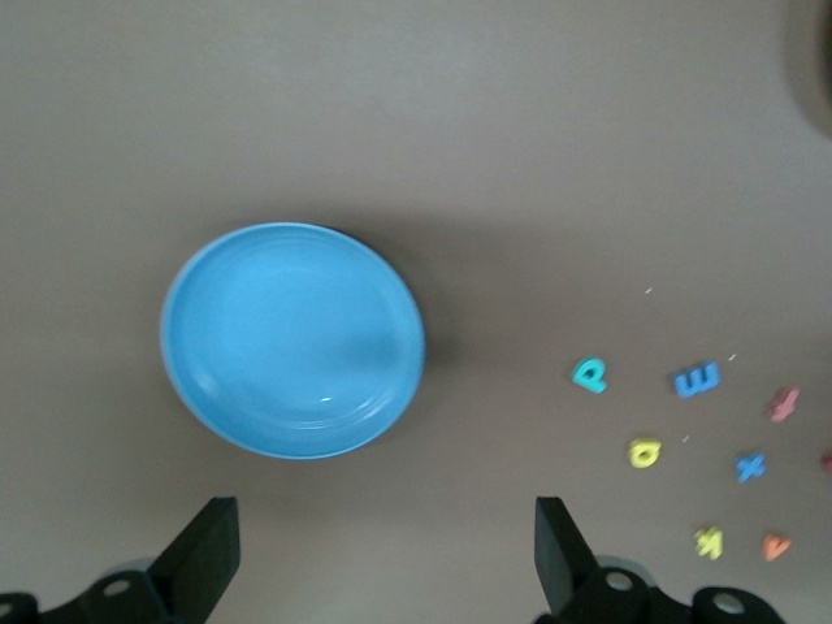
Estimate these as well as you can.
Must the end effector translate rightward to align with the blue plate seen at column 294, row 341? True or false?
False.
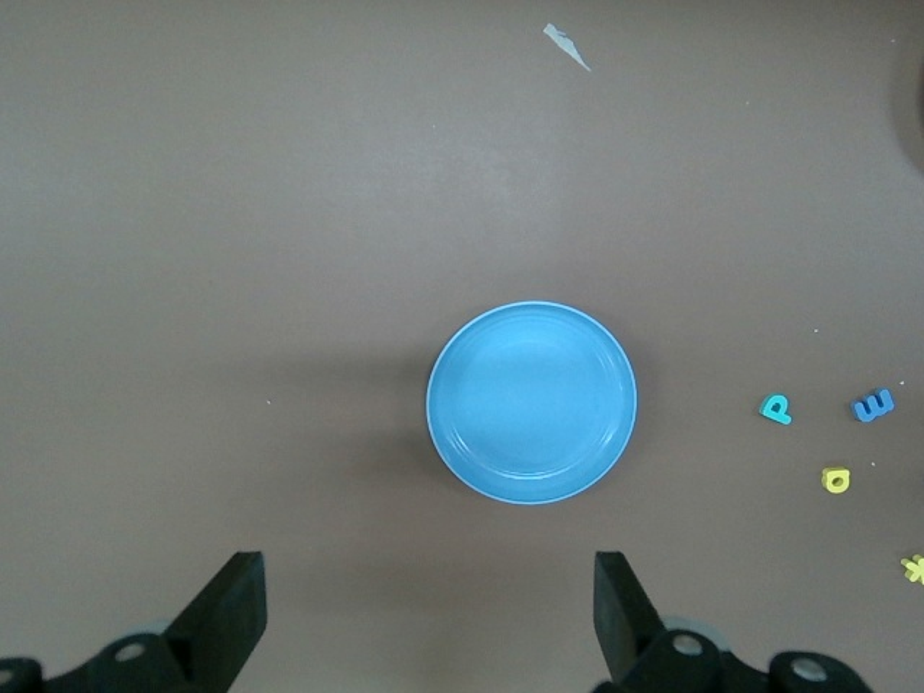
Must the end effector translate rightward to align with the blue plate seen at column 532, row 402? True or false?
True.
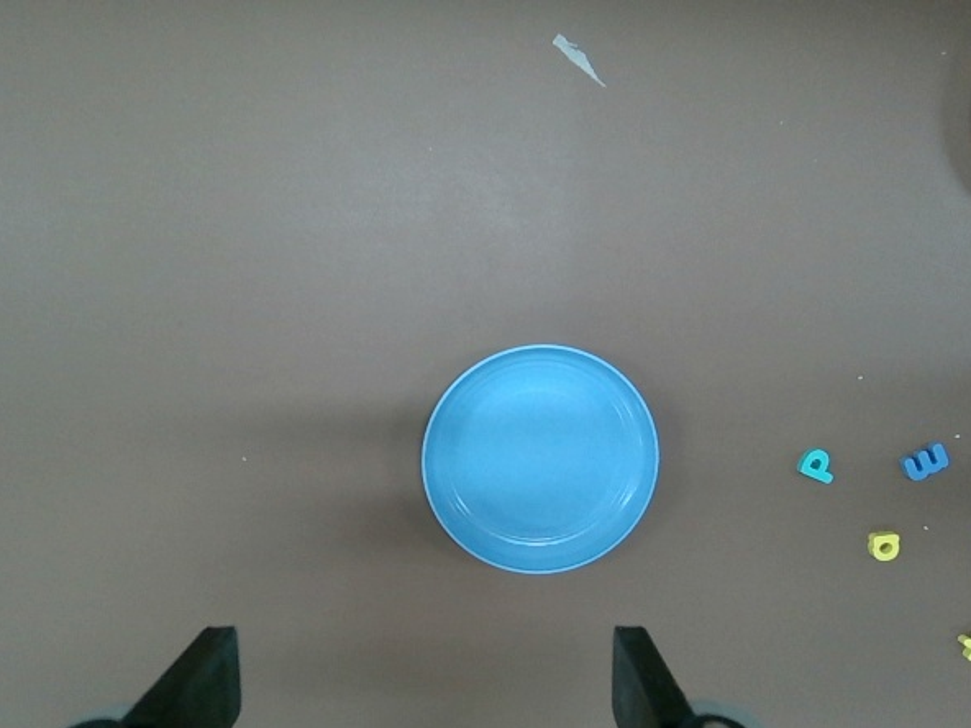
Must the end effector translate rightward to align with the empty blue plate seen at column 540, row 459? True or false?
True.
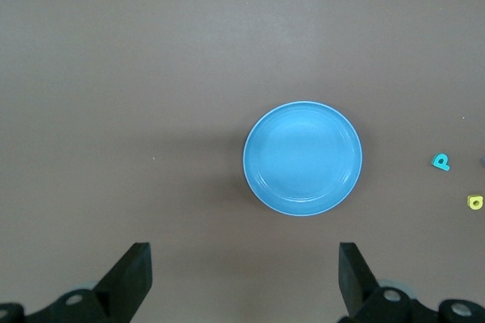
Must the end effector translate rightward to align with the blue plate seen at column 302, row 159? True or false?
True.
